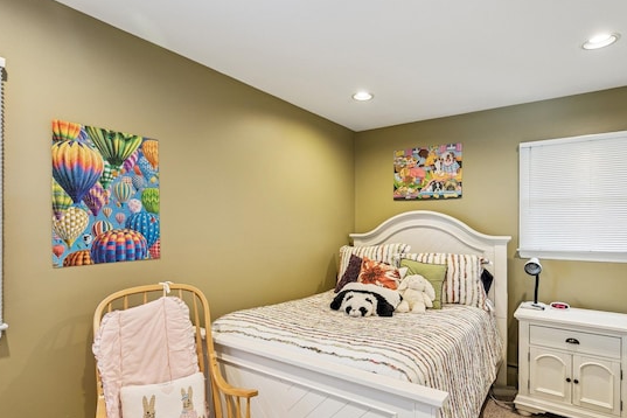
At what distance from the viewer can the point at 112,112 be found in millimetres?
2090

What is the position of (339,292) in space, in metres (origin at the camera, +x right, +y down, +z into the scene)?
(0.21, 0.66, 2.80)

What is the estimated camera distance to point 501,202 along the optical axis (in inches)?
123

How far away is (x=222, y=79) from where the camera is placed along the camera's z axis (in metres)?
2.66

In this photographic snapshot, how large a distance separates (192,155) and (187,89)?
0.44m

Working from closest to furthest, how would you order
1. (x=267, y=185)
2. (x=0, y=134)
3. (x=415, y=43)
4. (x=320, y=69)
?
(x=0, y=134) < (x=415, y=43) < (x=320, y=69) < (x=267, y=185)

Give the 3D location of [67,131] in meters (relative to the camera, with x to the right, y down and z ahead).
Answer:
(-1.23, -0.39, 1.90)

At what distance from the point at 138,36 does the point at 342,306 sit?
2.13 m

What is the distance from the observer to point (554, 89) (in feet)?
8.91

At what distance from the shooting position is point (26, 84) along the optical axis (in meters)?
1.79

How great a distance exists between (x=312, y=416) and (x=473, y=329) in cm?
125

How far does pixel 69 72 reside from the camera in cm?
194

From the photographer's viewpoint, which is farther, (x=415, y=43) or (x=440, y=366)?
(x=415, y=43)

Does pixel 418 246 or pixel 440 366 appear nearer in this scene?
pixel 440 366

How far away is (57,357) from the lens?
1.82 m

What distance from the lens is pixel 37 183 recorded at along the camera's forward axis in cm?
180

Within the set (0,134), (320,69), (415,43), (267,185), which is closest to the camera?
(0,134)

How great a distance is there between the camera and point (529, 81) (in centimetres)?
259

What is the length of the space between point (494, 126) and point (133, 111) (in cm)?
288

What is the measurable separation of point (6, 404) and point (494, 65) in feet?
10.7

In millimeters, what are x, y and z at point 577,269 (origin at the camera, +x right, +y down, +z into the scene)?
(2147, 488, 2736)

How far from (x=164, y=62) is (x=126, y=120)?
1.54 ft
